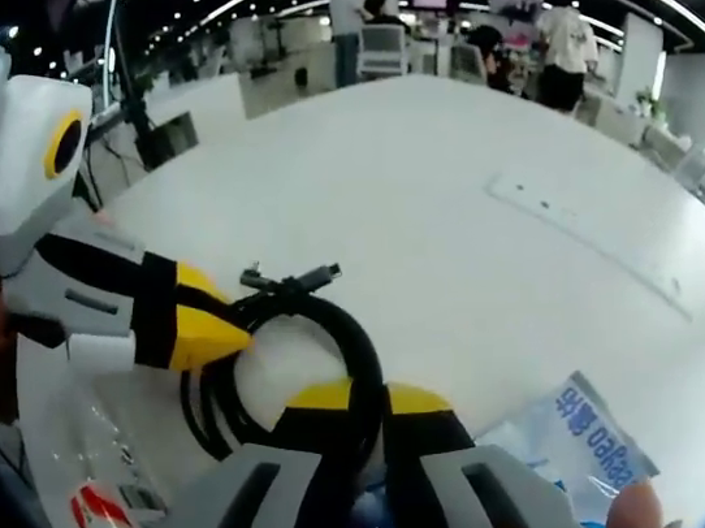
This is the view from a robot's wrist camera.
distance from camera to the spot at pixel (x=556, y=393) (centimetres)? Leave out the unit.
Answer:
10
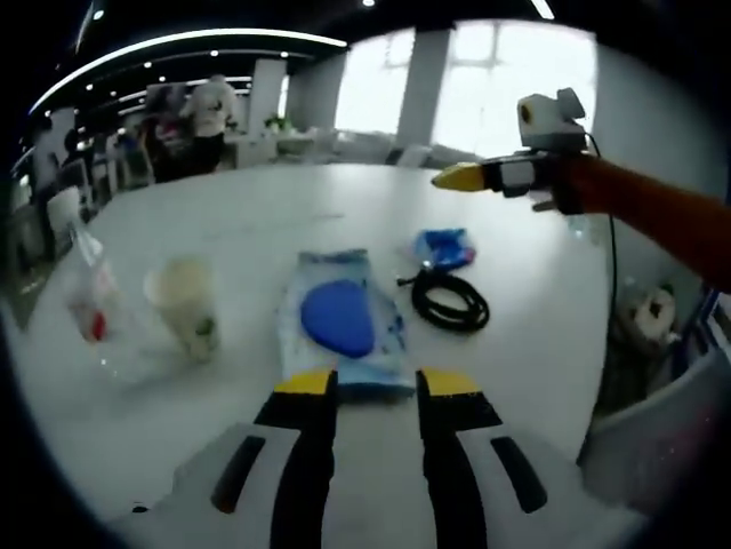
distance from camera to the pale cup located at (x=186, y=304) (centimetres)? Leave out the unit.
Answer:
13
